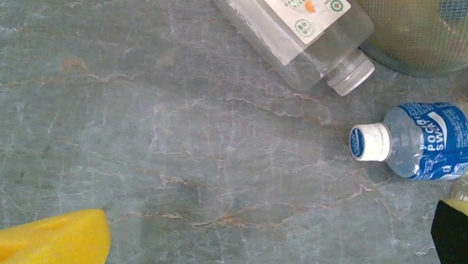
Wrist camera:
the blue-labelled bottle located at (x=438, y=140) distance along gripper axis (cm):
14.8
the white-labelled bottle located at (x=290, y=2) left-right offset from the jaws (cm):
1.7 to the right
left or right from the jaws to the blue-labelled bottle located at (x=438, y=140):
right
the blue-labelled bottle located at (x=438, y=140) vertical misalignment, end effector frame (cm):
7.1 down
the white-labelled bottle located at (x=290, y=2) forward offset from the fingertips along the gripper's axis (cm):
21.2
